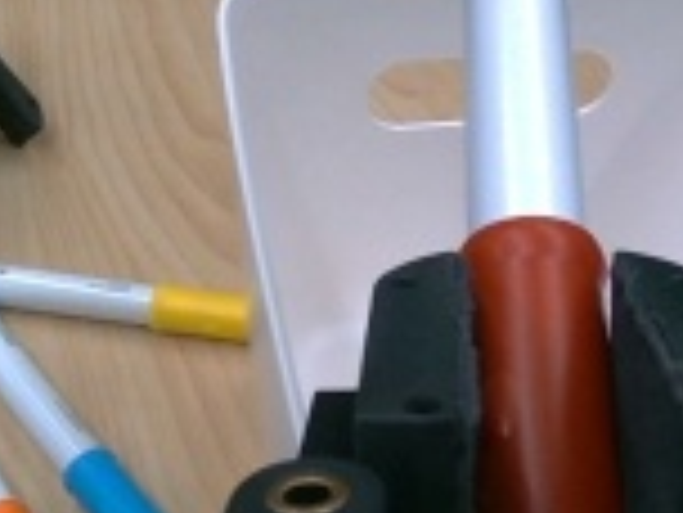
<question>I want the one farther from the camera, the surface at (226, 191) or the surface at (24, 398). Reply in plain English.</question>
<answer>Farther: the surface at (226, 191)</answer>
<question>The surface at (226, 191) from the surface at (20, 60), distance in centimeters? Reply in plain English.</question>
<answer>That's roughly 13.6 cm.</answer>
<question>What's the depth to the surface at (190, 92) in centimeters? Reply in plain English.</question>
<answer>The camera is 47.3 cm from the surface at (190, 92).</answer>
